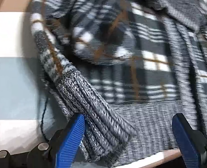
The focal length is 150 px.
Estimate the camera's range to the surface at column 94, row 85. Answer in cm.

about 14.8 centimeters

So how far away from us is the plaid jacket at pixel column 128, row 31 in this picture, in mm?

about 164 millimeters

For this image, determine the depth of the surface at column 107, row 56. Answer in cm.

about 14.4 centimeters

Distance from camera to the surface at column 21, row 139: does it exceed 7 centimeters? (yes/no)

yes

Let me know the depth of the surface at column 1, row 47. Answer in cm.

about 13.2 centimeters

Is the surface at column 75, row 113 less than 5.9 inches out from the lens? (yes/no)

yes

